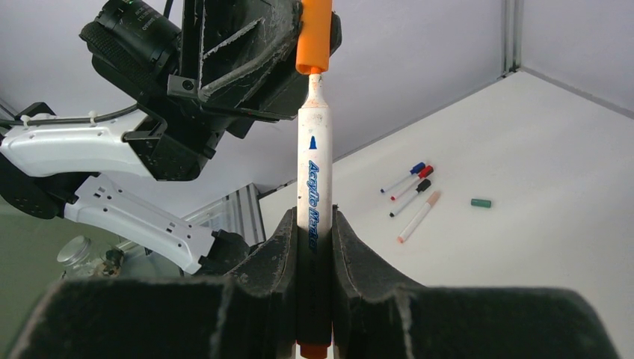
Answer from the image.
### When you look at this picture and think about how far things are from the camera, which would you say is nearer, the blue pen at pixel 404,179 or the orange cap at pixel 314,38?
The orange cap is in front.

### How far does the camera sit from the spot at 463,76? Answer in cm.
I'd estimate 80.8cm.

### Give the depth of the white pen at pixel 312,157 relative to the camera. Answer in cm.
About 11.5cm from the camera.

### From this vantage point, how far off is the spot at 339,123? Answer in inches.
About 31.3in.

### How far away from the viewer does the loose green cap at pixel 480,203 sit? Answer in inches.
I'd say 21.6in.

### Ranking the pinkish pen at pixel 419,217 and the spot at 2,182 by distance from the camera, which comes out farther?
The pinkish pen at pixel 419,217, by depth.

